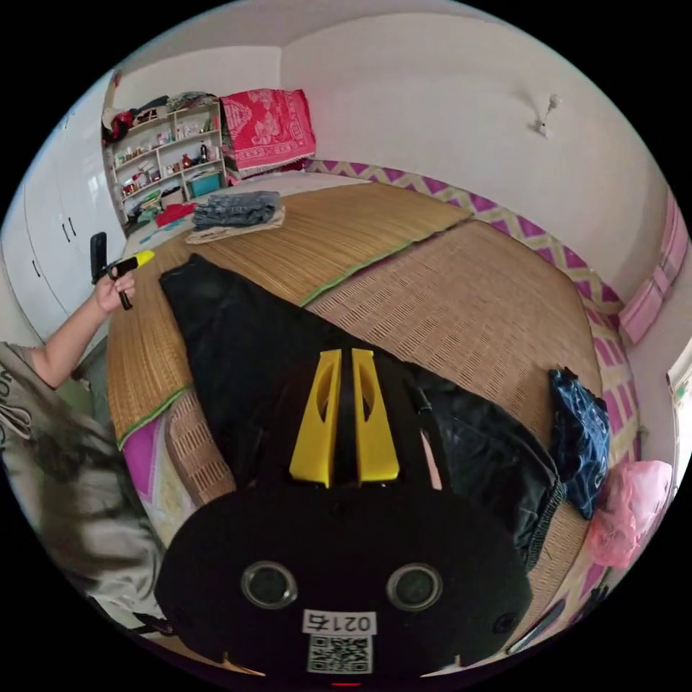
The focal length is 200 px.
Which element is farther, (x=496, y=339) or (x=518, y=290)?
(x=518, y=290)

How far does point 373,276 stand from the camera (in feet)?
1.69

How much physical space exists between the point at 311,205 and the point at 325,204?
0.08m

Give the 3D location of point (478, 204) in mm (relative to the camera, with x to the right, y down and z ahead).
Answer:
(918, -1037, 1044)

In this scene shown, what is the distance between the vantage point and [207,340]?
343 millimetres

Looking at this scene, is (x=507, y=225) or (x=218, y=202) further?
(x=507, y=225)

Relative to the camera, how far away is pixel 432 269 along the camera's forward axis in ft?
1.88

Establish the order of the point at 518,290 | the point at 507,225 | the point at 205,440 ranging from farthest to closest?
1. the point at 507,225
2. the point at 518,290
3. the point at 205,440

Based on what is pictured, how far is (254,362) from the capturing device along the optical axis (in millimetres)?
330

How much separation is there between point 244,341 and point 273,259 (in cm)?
31.4

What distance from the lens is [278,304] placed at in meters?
0.42

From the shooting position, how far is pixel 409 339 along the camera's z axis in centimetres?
39.8

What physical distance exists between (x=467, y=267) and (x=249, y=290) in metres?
0.70

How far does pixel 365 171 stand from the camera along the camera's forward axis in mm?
1426

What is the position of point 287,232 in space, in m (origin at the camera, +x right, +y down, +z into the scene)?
(-0.225, -0.437, 0.659)

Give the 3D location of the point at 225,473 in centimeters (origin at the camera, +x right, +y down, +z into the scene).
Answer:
(-17.0, 16.8, 22.2)

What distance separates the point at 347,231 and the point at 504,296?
0.60m

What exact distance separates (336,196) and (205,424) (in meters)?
1.29

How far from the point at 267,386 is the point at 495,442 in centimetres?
38.4

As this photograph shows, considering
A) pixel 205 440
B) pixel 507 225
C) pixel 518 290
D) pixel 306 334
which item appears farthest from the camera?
pixel 507 225

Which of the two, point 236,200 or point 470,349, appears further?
point 236,200

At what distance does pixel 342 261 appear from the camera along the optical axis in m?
0.55

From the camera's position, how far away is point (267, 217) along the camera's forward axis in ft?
2.12
